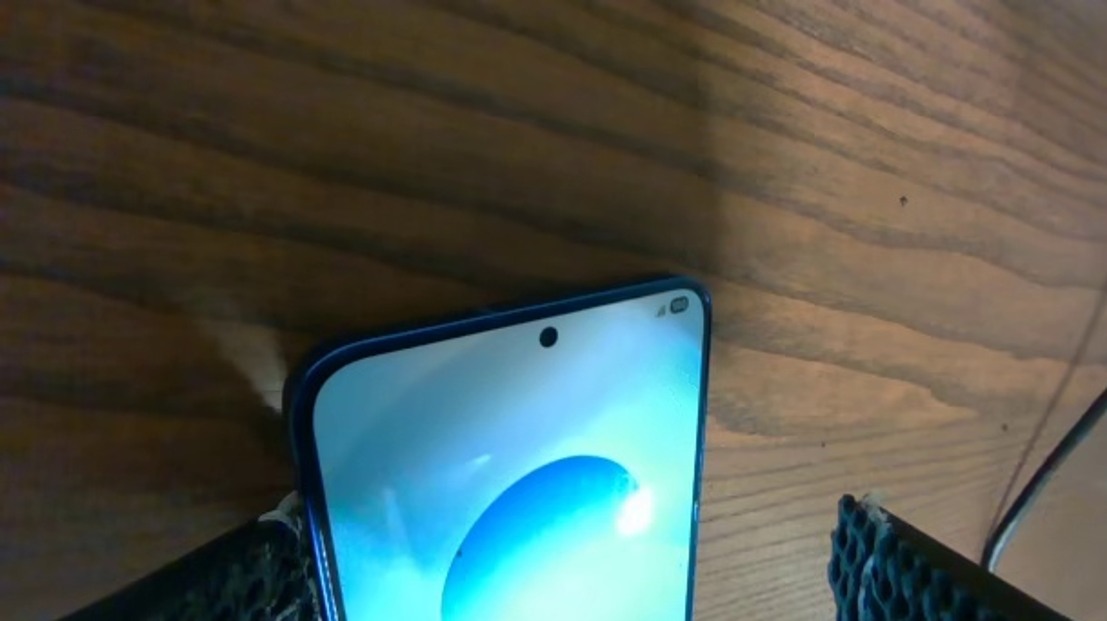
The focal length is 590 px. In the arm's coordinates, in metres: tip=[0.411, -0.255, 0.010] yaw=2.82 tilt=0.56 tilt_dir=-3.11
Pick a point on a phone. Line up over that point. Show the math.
Phone: pixel (495, 427)
Where the gripper would land: (544, 497)
Error right in the picture ~ -0.009 m
Error up in the picture ~ 0.016 m
Picture right, in the arm's axes = (cos(yaw), sin(yaw)) = (cos(2.82), sin(2.82)) = (-0.949, 0.316)
Picture up, in the arm's axes = (-sin(yaw), cos(yaw)) = (-0.316, -0.949)
Move = error right * picture right + error up * picture up = -0.009 * (-0.949, 0.316) + 0.016 * (-0.316, -0.949) = (0.003, -0.018) m
Target = tip + move = (0.411, -0.255) + (0.003, -0.018) = (0.414, -0.273) m
Length of the move = sqrt(0.003**2 + (-0.018)**2) = 0.018 m
Lined up already (within 0.02 m)? 0.018 < 0.02, so yes
